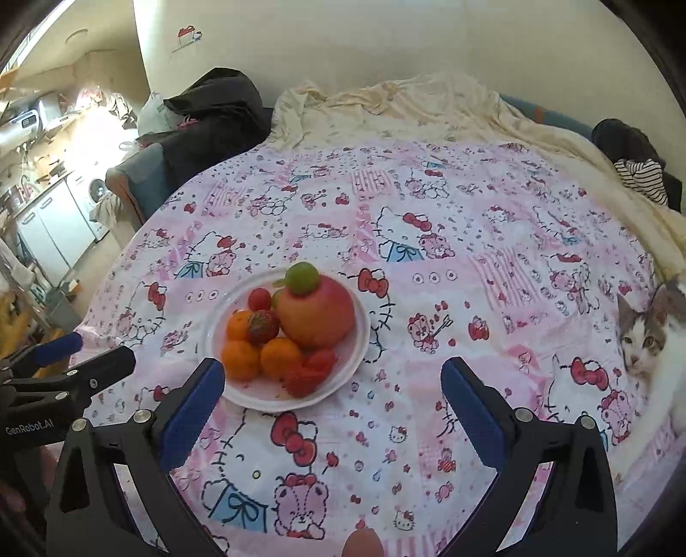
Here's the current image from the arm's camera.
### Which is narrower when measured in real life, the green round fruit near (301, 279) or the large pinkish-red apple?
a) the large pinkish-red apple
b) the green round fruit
b

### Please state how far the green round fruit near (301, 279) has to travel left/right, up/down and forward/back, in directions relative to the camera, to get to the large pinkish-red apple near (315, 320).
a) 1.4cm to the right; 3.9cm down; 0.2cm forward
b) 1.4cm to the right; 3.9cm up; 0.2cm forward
a

